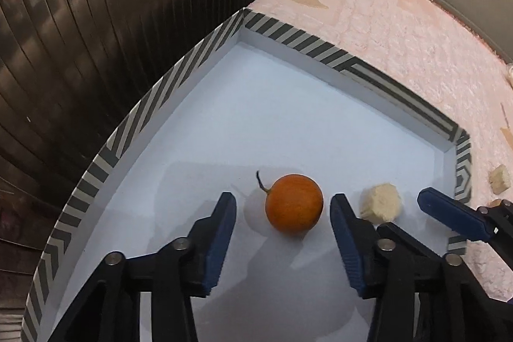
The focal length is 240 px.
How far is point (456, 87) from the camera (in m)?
0.251
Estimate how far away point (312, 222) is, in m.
0.120
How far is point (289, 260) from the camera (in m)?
0.127
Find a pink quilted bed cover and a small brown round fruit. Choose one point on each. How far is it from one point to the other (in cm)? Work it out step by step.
Pink quilted bed cover: pixel (376, 17), depth ≈ 27.8 cm
Small brown round fruit: pixel (294, 200), depth ≈ 11.6 cm
Offset in the image plane ≈ 23.8 cm
Depth offset = 27.8 − 11.6 = 16.2 cm
Distance = √(offset in the image plane² + depth offset²) = √(23.8² + 16.2²) = 28.8 cm
